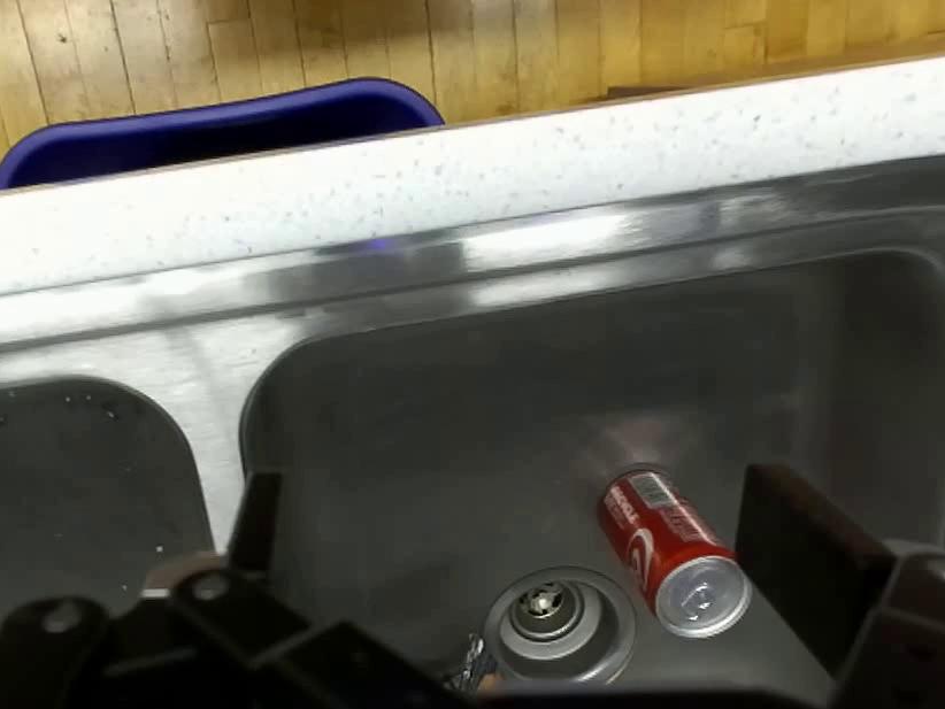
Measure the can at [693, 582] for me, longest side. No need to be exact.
11 centimetres.
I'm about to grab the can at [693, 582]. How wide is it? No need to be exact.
5 centimetres.
